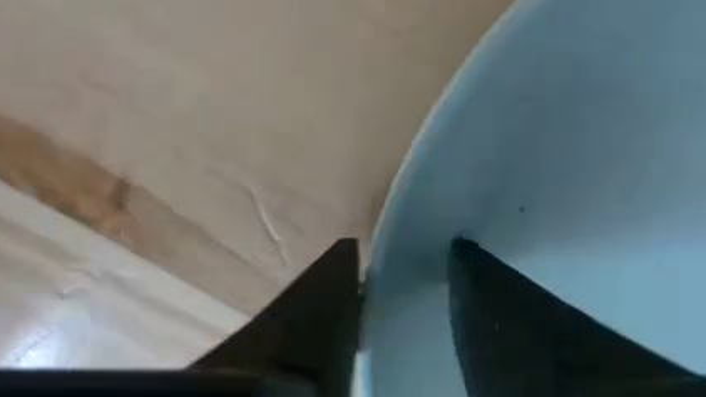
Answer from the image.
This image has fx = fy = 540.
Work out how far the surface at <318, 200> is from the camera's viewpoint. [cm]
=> Around 11 cm.
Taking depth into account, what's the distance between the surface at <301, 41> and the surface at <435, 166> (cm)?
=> Around 3 cm.
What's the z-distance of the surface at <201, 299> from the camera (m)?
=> Around 0.12 m.
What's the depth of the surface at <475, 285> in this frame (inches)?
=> Around 3 in.
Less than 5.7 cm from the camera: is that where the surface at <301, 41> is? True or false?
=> False.
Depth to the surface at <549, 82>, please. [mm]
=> Around 94 mm.
